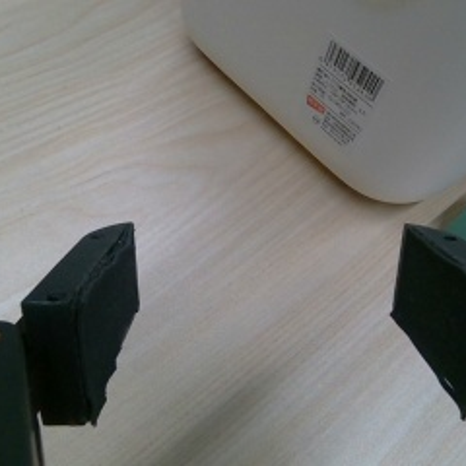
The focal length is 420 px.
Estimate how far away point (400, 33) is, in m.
0.12
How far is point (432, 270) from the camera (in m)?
0.09
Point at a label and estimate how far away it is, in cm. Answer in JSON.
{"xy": [346, 84], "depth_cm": 14.9}
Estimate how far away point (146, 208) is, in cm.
17.7
